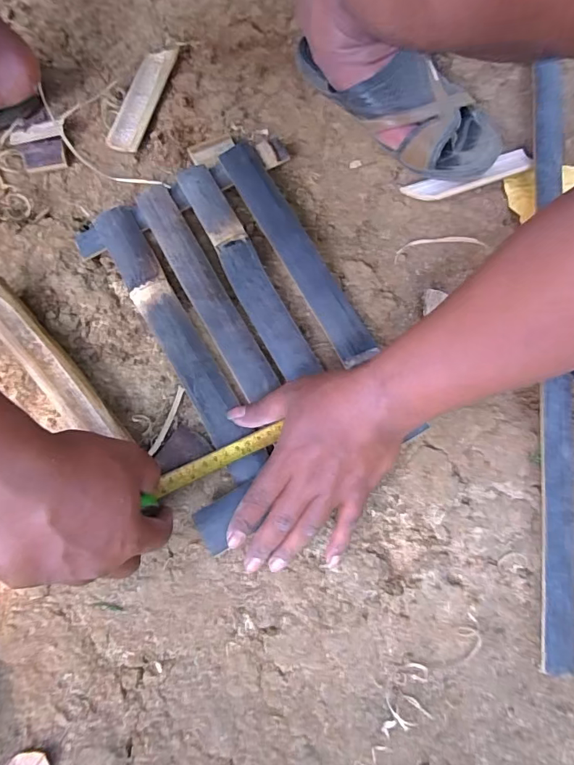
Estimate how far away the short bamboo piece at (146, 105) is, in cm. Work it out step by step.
Edge pixels: (166, 49), (118, 152)
Real size ≈ 13.0 cm
Size in the image = sqrt((166 - 118)^2 + (152 - 49)^2) = 114 px
Focal length ≈ 450 px
Depth = focal length * real size / size in the image = 450 * 13.0 / 114 = 51.3 cm
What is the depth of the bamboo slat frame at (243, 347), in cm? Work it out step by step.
Edge pixels: (77, 234), (228, 522)
Real size ≈ 31.1 cm
Size in the image = sqrt((228 - 77)^2 + (522 - 234)^2) = 325 px
Depth = focal length * real size / size in the image = 450 * 31.1 / 325 = 43.1 cm
